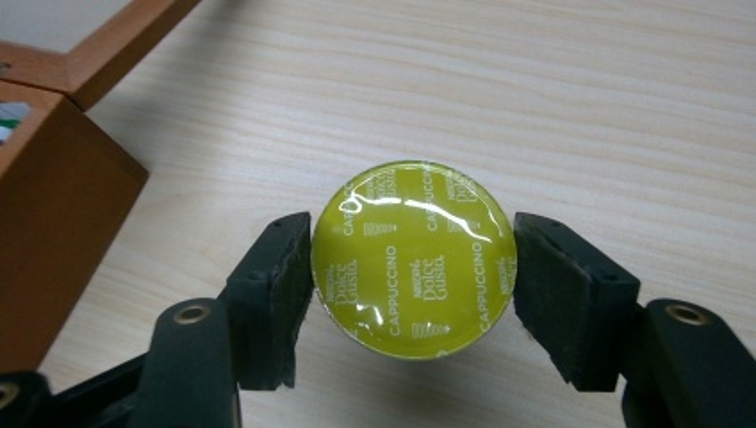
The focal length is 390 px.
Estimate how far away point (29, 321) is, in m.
0.133
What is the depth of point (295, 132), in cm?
18.0
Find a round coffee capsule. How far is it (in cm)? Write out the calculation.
Position in the image: (414, 259)
Opposite edges: (312, 260), (516, 260)
Size in pixels = 516 - 312 = 204 px
True size ≈ 4.6 cm
Distance = focal length · true size / size in pixels = 390 · 4.6 / 204 = 8.8 cm
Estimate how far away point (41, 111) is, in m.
0.123
